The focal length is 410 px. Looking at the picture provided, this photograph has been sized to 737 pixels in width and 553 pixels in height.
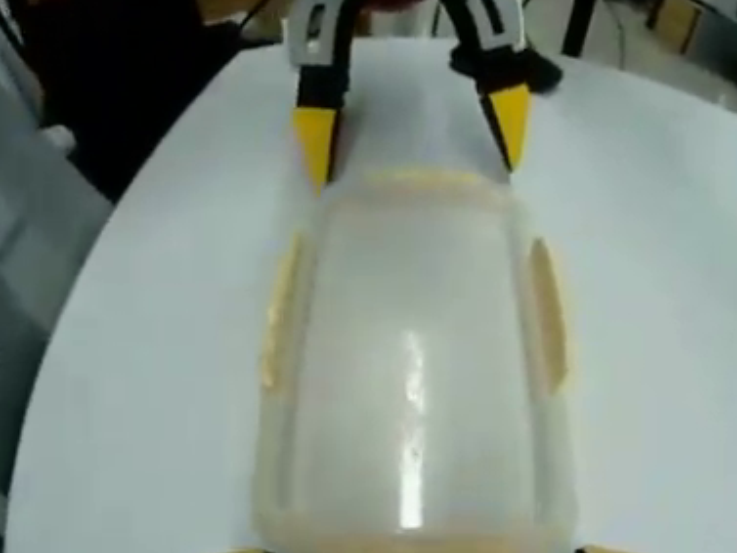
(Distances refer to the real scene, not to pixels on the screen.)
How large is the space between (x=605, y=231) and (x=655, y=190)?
3.08 inches

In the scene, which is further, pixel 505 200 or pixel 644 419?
pixel 505 200

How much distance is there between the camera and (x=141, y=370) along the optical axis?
16.4cm

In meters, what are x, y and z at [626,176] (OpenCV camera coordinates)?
(0.170, -0.076, 0.238)

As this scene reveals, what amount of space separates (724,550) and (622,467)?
66mm

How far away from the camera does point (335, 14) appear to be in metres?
0.182

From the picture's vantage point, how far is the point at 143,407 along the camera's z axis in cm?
15.3

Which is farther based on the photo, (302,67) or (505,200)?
(505,200)

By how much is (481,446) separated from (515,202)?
13.8 cm

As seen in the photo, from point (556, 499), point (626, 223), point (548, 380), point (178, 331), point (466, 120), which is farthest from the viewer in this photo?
point (466, 120)

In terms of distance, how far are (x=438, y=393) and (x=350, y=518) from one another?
0.186ft

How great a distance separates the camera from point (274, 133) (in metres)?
0.276

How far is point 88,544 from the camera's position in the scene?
0.377 ft

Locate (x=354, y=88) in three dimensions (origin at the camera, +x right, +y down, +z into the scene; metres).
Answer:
(-0.015, -0.155, 0.316)

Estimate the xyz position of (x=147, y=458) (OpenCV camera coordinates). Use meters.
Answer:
(-0.092, 0.068, 0.139)

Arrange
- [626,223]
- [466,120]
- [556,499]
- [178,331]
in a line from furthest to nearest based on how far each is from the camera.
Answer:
1. [466,120]
2. [626,223]
3. [178,331]
4. [556,499]

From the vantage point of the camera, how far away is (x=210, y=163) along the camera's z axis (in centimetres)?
26.1

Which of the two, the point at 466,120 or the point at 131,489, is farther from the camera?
the point at 466,120

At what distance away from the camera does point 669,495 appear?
0.369 feet

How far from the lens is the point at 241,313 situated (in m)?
0.179

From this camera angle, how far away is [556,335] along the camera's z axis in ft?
0.518

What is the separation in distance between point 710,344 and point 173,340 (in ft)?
0.856

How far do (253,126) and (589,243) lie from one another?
24.0 centimetres
